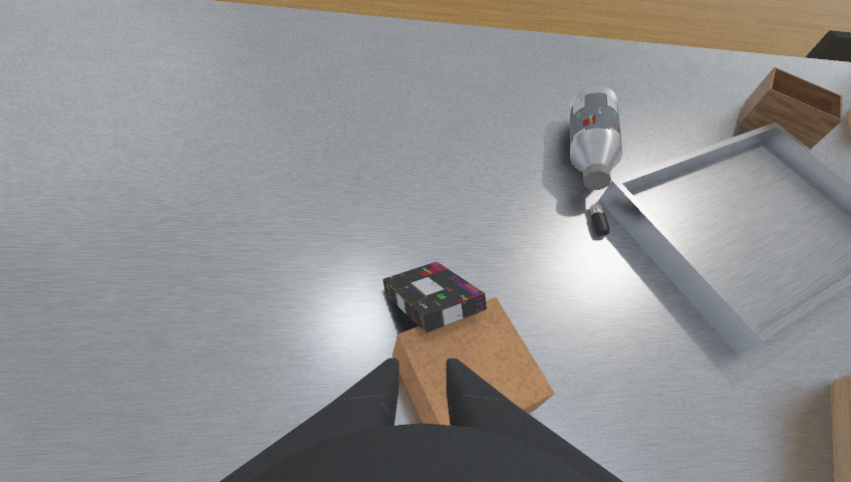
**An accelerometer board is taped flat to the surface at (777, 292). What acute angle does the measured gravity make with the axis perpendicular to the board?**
0 degrees.

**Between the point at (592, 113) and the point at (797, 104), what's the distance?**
33 centimetres.

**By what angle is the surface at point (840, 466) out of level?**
90 degrees.

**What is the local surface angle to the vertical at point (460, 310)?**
37 degrees.

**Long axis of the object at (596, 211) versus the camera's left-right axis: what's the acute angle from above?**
88 degrees.

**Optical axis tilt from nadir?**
37 degrees.

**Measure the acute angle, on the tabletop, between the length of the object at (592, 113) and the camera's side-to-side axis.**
79 degrees.

